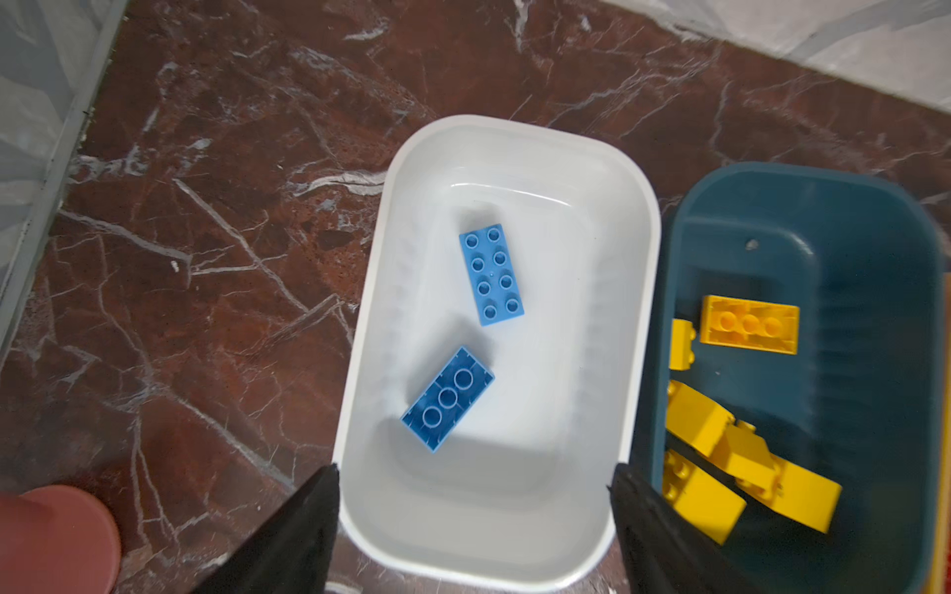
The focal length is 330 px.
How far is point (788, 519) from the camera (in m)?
0.245
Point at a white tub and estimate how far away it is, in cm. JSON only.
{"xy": [490, 512], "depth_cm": 23.4}
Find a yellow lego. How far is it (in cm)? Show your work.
Location: (738, 322)
Opposite edges: (701, 318), (797, 330)
Size in the image = √((797 - 701)² + (330 - 318)²) = 97 px
Real size ≈ 6.9 cm
Distance from the camera = focal length · real size / size in the image = 330 · 6.9 / 97 = 23.5 cm
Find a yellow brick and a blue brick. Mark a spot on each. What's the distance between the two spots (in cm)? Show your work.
Yellow brick: at (698, 419), depth ≈ 22.4 cm
Blue brick: at (450, 394), depth ≈ 23.3 cm
Offset across the image ≈ 16.8 cm
Depth offset = 23.3 - 22.4 = 0.9 cm
Total distance = √(offset across the image² + depth offset²) = √(16.8² + 0.9²) = 16.8 cm
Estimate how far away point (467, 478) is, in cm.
24.6
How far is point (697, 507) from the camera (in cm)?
21.9
